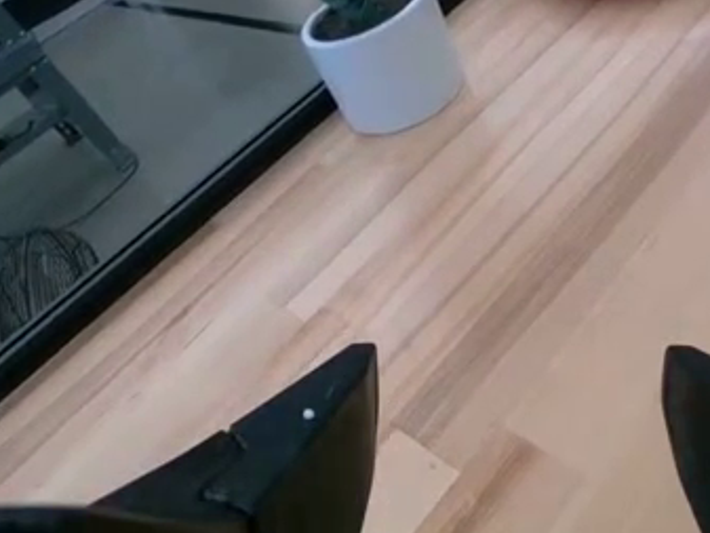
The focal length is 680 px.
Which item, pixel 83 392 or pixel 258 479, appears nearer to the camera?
pixel 258 479

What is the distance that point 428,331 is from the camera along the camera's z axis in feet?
1.120

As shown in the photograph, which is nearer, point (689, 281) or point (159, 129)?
point (689, 281)

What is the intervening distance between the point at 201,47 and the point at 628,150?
3454 mm

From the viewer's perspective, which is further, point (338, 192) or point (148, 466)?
point (338, 192)

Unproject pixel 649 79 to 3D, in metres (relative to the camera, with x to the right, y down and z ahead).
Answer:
(0.184, -0.117, 0.402)

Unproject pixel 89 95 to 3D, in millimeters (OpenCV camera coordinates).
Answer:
(-1316, -863, 3682)

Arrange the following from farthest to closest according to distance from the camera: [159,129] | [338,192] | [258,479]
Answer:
1. [159,129]
2. [338,192]
3. [258,479]

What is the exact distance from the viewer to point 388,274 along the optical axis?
38.5 centimetres

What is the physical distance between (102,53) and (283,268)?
409.4 centimetres

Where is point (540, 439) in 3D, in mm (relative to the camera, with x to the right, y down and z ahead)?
(76, 71, 272)

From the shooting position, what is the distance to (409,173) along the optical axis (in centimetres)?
44.3

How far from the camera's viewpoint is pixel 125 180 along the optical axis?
281.3 centimetres

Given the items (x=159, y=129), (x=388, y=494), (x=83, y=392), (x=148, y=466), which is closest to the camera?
(x=388, y=494)

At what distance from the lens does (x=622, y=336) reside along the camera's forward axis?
0.941 feet

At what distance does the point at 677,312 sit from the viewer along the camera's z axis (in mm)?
282

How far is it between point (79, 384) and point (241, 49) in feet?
10.104

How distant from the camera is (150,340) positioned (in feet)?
1.443

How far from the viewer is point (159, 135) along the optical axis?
298.3 cm

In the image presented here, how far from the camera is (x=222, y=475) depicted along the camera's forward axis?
0.069 m

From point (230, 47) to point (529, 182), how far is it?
3232mm

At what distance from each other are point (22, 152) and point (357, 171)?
2.998 metres

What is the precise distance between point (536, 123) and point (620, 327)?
0.580 ft
